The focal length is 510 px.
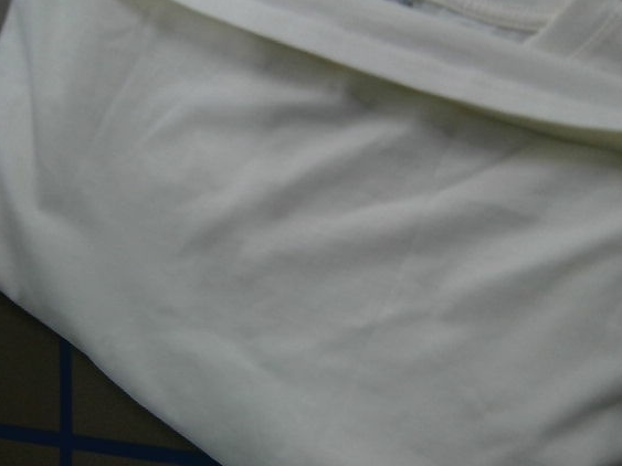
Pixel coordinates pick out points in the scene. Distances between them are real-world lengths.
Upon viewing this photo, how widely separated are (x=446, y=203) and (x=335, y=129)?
77 millimetres

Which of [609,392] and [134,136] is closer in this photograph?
[609,392]

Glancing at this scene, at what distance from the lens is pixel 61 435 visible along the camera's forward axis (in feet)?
1.14

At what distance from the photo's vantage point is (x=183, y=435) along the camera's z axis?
316mm

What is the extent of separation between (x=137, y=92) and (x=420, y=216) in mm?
201

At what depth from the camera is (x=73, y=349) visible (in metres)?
0.35

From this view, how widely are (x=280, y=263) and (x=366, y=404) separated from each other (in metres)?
0.09

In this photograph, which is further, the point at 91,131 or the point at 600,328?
the point at 91,131

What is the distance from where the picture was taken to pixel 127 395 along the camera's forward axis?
333mm

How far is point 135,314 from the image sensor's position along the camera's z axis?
0.33 metres

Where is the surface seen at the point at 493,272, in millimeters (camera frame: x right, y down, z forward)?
(96, 21, 269)

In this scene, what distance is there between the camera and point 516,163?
0.27m

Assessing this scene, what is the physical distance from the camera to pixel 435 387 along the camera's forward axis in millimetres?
274

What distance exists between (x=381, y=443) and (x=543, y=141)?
7.23 inches

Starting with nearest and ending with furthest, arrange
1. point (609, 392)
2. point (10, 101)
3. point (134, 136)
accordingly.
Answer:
point (609, 392)
point (134, 136)
point (10, 101)

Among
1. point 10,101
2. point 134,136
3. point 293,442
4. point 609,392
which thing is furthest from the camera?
point 10,101

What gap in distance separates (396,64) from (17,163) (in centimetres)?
27.2

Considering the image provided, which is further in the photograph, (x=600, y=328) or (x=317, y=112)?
(x=317, y=112)

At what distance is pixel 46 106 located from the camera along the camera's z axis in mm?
358

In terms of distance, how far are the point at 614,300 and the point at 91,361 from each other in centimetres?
31.6

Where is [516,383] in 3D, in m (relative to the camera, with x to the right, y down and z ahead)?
(0.106, 0.078, 0.263)

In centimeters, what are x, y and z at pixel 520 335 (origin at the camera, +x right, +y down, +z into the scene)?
(10.8, 5.3, 26.4)

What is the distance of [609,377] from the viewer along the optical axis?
0.823ft
